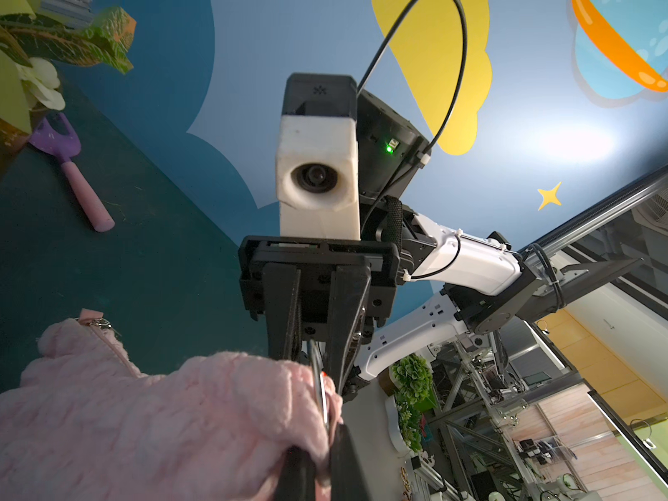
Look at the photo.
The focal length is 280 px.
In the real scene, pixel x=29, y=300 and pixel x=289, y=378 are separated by 35.5 centimeters, point to point.
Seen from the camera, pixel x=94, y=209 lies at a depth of 37.8 centimeters.
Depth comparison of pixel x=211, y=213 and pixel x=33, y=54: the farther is pixel x=211, y=213.
